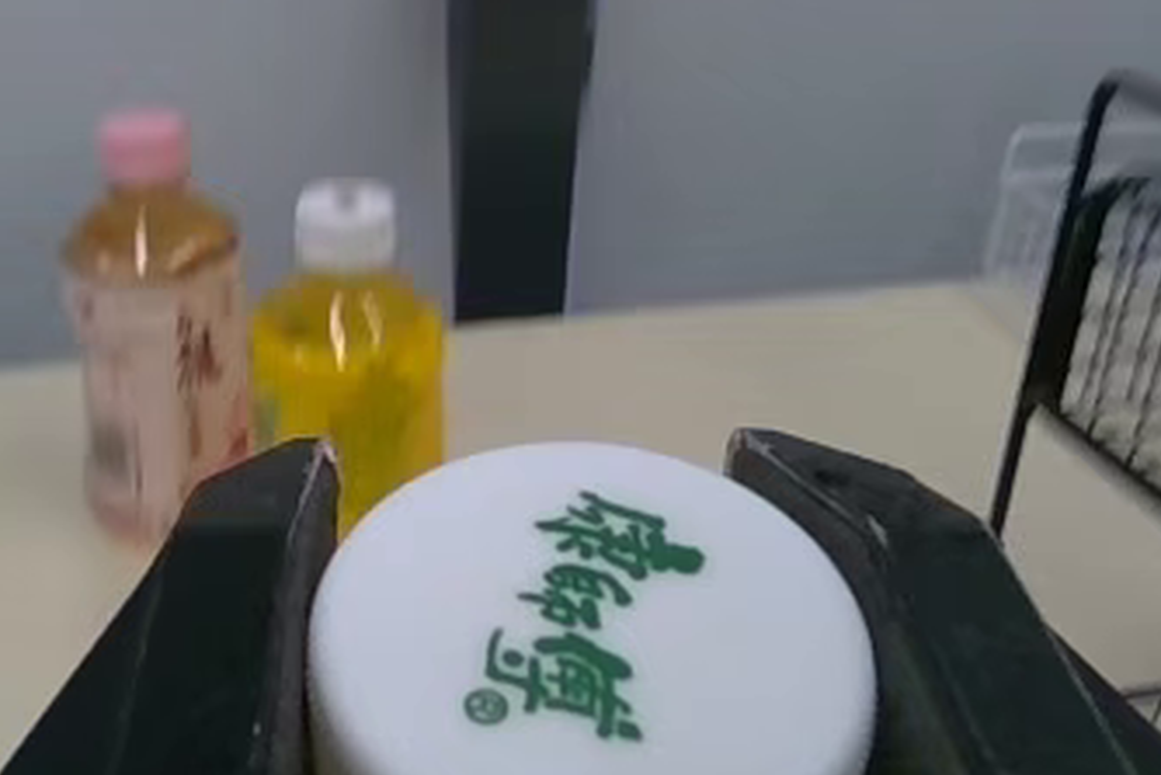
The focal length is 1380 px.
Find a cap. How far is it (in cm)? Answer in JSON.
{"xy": [596, 689], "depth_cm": 7.0}
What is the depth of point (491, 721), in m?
0.069
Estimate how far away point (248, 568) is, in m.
0.076
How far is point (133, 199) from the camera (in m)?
0.445
